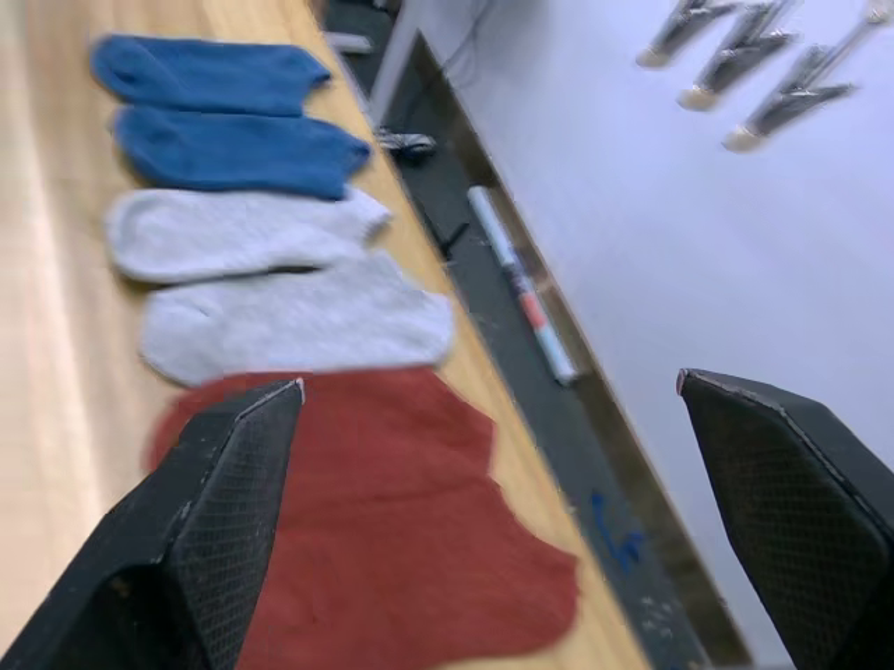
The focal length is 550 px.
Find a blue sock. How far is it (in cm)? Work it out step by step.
Location: (200, 76)
Edge pixels: (93, 68), (320, 83)
Apparent span = √((320 - 93)² + (83 - 68)²) = 227 px
True span ≈ 17.6 cm
Distance from the camera = focal length · true span / apparent span = 550 · 17.6 / 227 = 42.6 cm
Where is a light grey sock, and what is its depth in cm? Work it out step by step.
Location: (169, 236)
Edge pixels: (108, 236), (370, 235)
Apparent span = √((370 - 108)² + (236 - 235)²) = 262 px
True span ≈ 17.4 cm
Distance from the camera = focal length · true span / apparent span = 550 · 17.4 / 262 = 36.5 cm
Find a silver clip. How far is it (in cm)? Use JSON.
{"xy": [687, 27], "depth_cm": 29.7}
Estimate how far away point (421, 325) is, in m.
0.388
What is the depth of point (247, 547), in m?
0.074
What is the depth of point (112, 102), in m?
0.407
